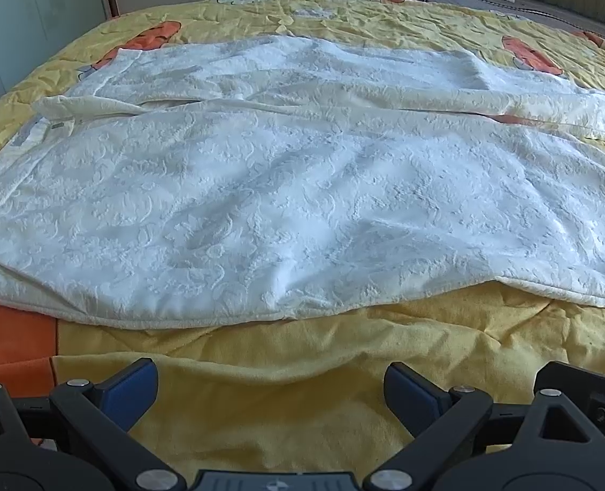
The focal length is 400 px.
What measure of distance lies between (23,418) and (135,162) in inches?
8.58

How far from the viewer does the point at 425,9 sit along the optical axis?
63.7 centimetres

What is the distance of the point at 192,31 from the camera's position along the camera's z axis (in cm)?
50.6

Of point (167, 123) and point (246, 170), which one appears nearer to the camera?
point (246, 170)

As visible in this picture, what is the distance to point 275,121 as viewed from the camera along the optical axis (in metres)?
0.292

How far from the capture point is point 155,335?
167 millimetres

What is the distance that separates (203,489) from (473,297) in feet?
0.514

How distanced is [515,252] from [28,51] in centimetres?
119.0

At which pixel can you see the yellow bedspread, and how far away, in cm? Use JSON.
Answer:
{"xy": [270, 367], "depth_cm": 15.7}

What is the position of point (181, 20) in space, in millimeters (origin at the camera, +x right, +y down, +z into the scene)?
(-190, -373, 557)

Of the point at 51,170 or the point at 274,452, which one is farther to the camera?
the point at 51,170

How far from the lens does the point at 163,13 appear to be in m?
0.613

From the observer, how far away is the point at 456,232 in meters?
0.216

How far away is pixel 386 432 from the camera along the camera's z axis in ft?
0.459

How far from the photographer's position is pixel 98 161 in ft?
0.853

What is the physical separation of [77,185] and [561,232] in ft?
1.065

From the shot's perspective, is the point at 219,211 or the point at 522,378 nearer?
the point at 522,378

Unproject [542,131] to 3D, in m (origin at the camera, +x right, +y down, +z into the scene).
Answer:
(0.213, -0.103, 0.298)
